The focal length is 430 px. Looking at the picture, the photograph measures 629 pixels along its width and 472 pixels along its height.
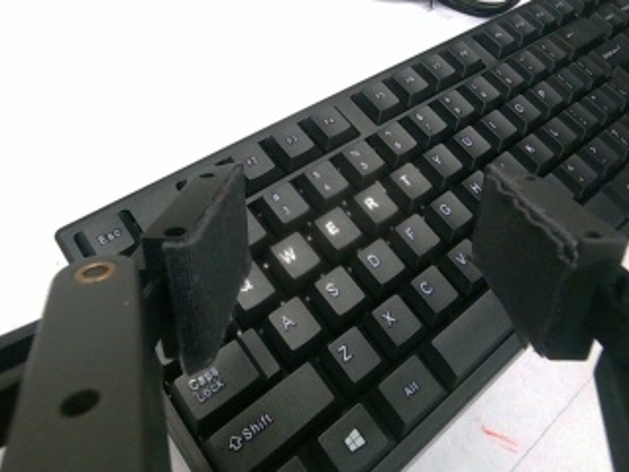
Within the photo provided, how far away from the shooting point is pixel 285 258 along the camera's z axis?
0.147 m

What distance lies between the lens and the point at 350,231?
154 mm

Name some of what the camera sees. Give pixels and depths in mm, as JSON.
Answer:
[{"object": "letter keys", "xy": [429, 168], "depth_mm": 173}]

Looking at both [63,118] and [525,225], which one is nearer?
[525,225]

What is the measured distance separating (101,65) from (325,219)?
0.137 metres

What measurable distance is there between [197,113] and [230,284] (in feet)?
0.413

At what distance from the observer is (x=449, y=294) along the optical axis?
148 mm

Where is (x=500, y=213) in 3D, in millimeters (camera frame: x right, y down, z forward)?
(42, -5, 95)

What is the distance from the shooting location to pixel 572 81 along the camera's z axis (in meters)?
0.207

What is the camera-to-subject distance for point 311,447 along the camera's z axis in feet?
0.409

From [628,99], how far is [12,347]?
0.865 feet

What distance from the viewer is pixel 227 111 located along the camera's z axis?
20.0cm

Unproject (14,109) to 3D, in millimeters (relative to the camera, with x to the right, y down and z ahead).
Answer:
(-128, -54, 187)

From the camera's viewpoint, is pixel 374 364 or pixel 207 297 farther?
pixel 374 364

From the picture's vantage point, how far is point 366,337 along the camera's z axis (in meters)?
0.140

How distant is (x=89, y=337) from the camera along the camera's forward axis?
0.062 metres

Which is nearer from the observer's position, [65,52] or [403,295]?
[403,295]

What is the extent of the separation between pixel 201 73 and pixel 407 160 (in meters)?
0.110
